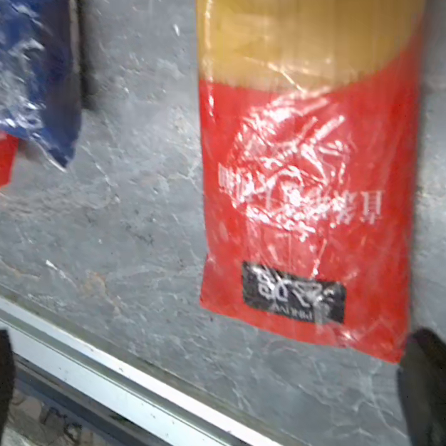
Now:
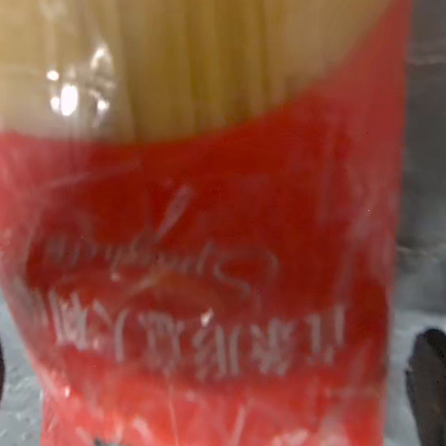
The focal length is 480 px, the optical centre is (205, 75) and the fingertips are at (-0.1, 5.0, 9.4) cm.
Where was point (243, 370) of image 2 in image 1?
[328, 216]
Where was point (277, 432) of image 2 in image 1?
[342, 263]
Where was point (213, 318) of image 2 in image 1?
[316, 187]
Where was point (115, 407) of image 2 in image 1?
[259, 239]
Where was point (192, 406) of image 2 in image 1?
[300, 236]
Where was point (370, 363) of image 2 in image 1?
[397, 236]
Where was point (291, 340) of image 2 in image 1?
[353, 204]
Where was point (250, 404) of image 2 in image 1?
[329, 239]
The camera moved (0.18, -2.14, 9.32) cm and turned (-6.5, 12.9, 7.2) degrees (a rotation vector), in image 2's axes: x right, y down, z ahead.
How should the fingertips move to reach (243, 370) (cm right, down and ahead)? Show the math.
In image 1: (328, 216)
Lens distortion: small
Corrected for the turn = (328, 216) rotated by (6.5, -12.9, -7.2) degrees = (228, 146)
Parallax in y = 146 - 370 = -224 px
Pixels from centre = 146 - 75 = 71 px
Depth = (focal length * move down - pixels from centre * move ahead) / parallax = (480 * (-2.14) - 71 * 9.32) / (-224) = (-1027.2 - 661.72) / (-224) = -1688.92 / (-224) = 7.5 cm
Right of the camera: about 0.6 cm
Down from the camera: about 4.3 cm
Offset = (right, down, depth) - fingertips = (0.6, 4.3, 7.5) - (-0.1, 5.0, 9.4) = (0.7, -0.7, -1.9) cm
Is that point where the fingertips would close? maybe
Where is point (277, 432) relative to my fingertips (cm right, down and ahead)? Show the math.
In image 1: (342, 263)
Lens distortion: small
Corrected for the turn = (342, 263) rotated by (6.5, -12.9, -7.2) degrees = (245, 186)
Parallax in y = 186 - 432 = -246 px
Pixels from centre = 186 - 75 = 111 px
Depth = (focal length * move down - pixels from centre * move ahead) / parallax = (480 * (-2.14) - 111 * 9.32) / (-246) = (-1027.2 - 1034.52) / (-246) = -2061.72 / (-246) = 8.4 cm
Right of the camera: about 1.3 cm
Down from the camera: about 5.8 cm
Offset = (right, down, depth) - fingertips = (1.3, 5.8, 8.4) - (-0.1, 5.0, 9.4) = (1.4, 0.8, -1.0) cm
Is that point where the fingertips would close? yes
